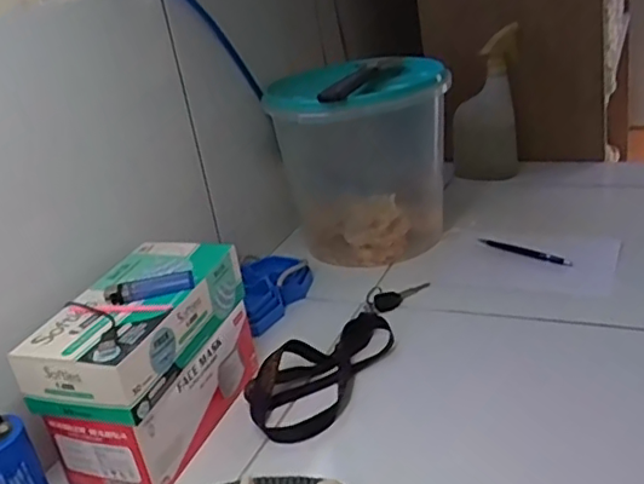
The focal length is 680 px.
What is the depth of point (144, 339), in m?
0.60
